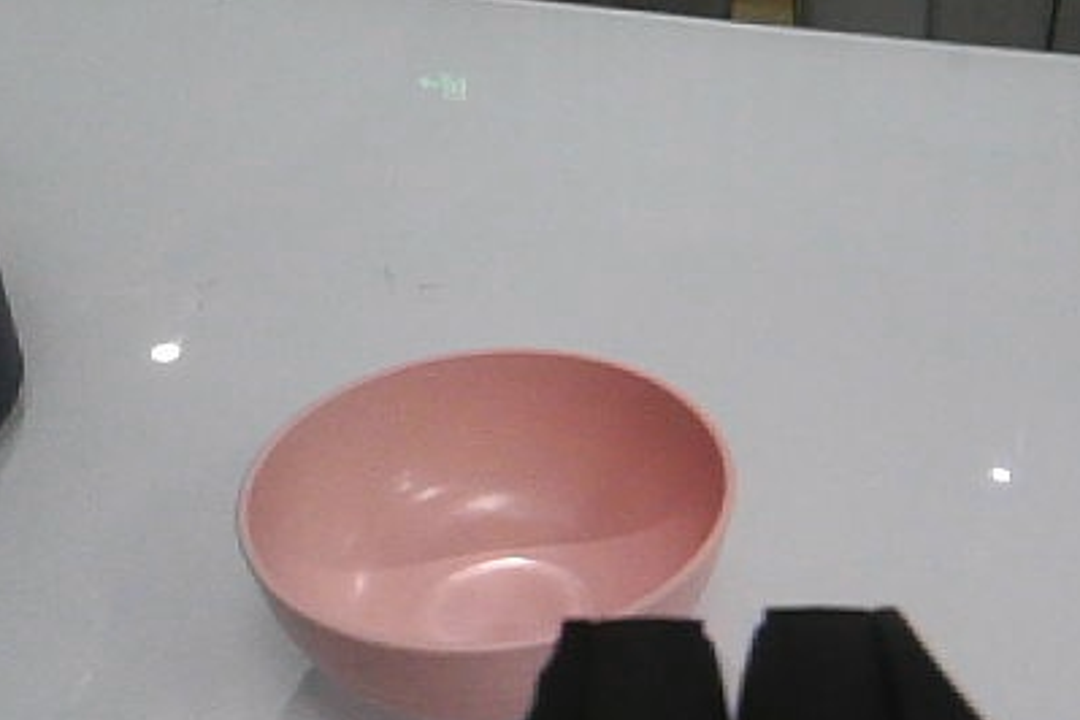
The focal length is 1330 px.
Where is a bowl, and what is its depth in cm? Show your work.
Position in the image: (458, 504)
Endpoints: (292, 637), (682, 398)
Apparent size = √((682 − 292)² + (637 − 398)²) = 457 px
Physical size ≈ 13.3 cm
Distance = focal length × physical size ÷ apparent size = 1330 × 13.3 ÷ 457 = 38.7 cm
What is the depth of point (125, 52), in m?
0.802
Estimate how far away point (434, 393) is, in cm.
41.9
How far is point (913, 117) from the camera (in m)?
0.754
